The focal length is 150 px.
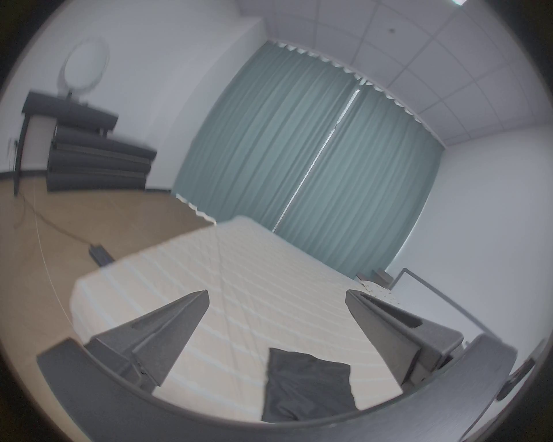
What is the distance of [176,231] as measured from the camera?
4.458 ft

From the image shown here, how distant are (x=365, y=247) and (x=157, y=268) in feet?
6.909

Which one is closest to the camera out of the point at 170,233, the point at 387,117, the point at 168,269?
the point at 168,269

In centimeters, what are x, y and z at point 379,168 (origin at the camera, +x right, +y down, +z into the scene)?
(132.7, -66.7, 161.2)

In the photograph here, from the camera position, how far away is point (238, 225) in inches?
48.58

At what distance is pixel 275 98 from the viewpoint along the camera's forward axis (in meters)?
1.631

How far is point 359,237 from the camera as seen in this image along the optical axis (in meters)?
1.775

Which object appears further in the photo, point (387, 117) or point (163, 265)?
point (387, 117)

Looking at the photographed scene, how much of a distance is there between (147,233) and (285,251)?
3.954 feet

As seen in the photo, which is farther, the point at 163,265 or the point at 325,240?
the point at 325,240

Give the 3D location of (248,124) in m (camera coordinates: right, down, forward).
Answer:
(-0.349, -1.252, 1.725)

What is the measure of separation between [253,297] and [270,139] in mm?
1762

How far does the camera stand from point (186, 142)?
1.750 m

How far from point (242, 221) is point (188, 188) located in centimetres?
119.7

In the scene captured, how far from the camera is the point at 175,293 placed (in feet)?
1.189

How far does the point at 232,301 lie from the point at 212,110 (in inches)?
92.91

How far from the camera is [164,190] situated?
1856 millimetres

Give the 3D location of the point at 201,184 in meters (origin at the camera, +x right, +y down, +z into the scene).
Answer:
(-1.025, -0.511, 1.924)

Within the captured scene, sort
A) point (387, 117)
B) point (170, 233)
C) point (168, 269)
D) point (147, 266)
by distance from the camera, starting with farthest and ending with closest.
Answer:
point (387, 117) > point (170, 233) > point (168, 269) > point (147, 266)

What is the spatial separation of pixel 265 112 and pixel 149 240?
75.79 inches

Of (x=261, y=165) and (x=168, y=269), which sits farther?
(x=261, y=165)

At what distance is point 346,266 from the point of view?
1846 millimetres

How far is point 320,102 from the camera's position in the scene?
1578mm
